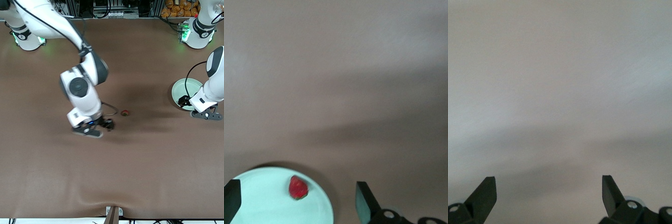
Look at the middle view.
the plate near 264,211 z-depth (millimeters): 334
lateral correction for the plate near 264,211 (millimeters; use signs: + is right): -69
the plate near 264,211 vertical offset from gripper line, end-effector frame (millimeters; positive means up): -113
